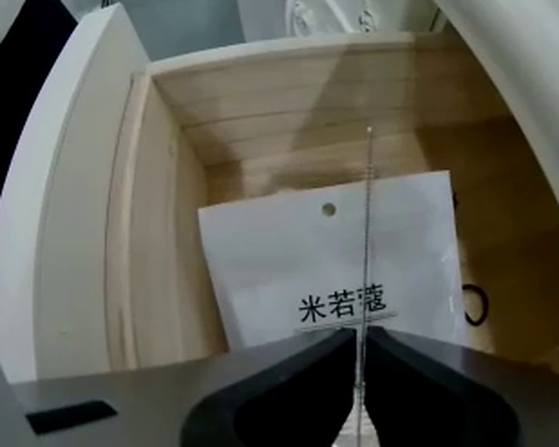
[INFO] depth diff the surface at column 199, row 183 - the surface at column 134, row 221: 7.8 cm.
[INFO] the surface at column 313, row 8 z distance from camera: 27.8 cm.
[INFO] farther one between the surface at column 321, row 24 and the surface at column 225, row 142: The surface at column 321, row 24.
[INFO] the surface at column 378, row 342 distance from viewpoint: 8.9 cm.
